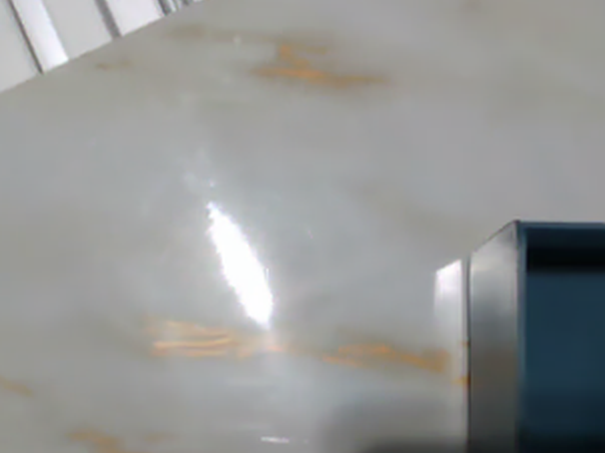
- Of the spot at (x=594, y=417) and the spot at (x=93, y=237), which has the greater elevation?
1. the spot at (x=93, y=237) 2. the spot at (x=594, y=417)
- 2
